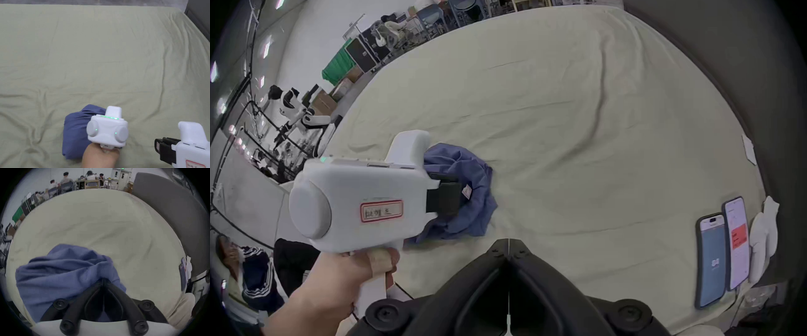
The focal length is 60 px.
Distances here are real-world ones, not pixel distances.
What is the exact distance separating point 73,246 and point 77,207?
0.240 metres

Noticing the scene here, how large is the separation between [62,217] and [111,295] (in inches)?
12.10

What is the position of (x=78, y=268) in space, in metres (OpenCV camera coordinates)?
(-0.043, 0.026, 0.090)

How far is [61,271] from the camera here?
0.088 meters

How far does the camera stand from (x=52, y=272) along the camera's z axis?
0.085 m

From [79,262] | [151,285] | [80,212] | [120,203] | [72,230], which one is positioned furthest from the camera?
[120,203]

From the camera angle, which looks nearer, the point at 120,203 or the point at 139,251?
the point at 139,251

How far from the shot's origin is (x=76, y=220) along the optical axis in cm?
19.2

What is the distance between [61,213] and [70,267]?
0.296m

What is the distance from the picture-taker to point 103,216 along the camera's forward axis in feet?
0.690

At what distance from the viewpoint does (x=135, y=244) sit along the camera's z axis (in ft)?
0.534

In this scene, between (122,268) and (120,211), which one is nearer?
(122,268)

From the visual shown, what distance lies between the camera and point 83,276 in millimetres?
79

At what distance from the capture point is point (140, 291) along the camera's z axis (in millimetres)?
109

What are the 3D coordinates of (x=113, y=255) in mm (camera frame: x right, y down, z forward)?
(18, 8, 143)

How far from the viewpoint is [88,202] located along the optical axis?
0.270 m

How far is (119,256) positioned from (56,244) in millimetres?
179

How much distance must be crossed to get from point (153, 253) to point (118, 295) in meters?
0.169

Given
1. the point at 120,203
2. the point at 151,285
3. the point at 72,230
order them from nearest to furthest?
the point at 151,285, the point at 72,230, the point at 120,203

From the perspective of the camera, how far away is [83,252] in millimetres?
128

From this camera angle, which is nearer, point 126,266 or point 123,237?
point 126,266

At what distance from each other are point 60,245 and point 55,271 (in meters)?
0.086

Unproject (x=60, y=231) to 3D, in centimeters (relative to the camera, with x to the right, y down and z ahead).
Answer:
(-14.9, -7.1, 16.7)
